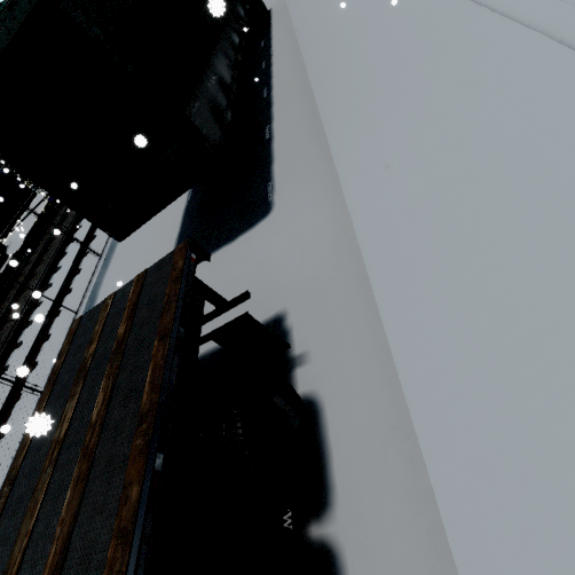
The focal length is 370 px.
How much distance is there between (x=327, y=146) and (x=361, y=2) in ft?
13.3

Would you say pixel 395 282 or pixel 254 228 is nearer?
pixel 395 282

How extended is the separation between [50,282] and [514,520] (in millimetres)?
13260

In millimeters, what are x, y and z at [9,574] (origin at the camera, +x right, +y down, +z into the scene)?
(-1876, 1940, 2388)

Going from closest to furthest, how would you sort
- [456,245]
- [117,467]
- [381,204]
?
[117,467]
[456,245]
[381,204]

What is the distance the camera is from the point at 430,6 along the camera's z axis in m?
5.98

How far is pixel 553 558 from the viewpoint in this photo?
5.67 feet

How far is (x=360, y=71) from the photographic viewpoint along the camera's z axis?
6.22m

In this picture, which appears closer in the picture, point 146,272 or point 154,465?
point 154,465

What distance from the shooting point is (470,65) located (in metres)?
4.42

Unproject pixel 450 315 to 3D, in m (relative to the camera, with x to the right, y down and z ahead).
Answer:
(1.23, 0.22, 2.77)

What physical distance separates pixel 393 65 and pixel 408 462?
17.9ft

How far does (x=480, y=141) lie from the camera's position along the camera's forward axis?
3616 millimetres

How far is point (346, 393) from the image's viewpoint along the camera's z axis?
11.4ft

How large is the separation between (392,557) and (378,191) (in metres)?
3.39

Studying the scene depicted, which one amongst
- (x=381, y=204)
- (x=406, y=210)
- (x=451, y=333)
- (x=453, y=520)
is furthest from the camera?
(x=381, y=204)

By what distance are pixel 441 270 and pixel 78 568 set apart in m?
3.21

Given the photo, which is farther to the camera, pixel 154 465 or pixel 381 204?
pixel 381 204

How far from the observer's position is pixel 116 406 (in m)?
2.80

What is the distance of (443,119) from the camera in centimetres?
416

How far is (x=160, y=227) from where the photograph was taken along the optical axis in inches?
378

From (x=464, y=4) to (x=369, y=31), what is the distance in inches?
79.8

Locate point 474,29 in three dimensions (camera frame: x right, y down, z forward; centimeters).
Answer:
(237, -326, 480)
